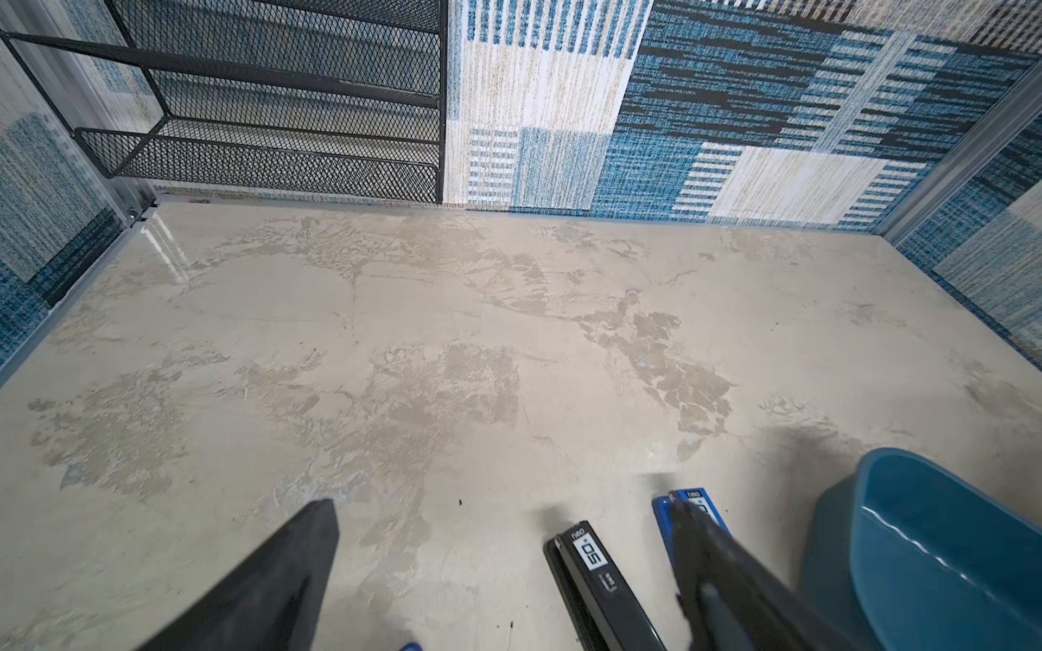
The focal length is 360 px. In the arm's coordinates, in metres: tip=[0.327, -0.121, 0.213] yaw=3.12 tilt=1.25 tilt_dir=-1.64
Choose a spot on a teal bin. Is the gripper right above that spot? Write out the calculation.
Teal bin: pixel (920, 559)
Spot straight below the gripper: (458, 631)
Error right in the image ≈ 0.365 m
Error up in the image ≈ 0.042 m
Image right, in the arm's axes = (cos(yaw), sin(yaw)) = (cos(3.12), sin(3.12)) = (-1.000, 0.022)
Image up, in the arm's axes = (-sin(yaw), cos(yaw)) = (-0.022, -1.000)
Move = error right × image right + error up × image up = 0.365 × (-1.000, 0.022) + 0.042 × (-0.022, -1.000) = (-0.366, -0.034) m
Goal = tip + move = (0.327, -0.121) + (-0.366, -0.034) = (-0.039, -0.155) m
Distance to move = √((-0.366)² + (-0.034)²) = 0.368 m
Lined up (within 0.02 m)? 0.368 ≥ 0.02, so no
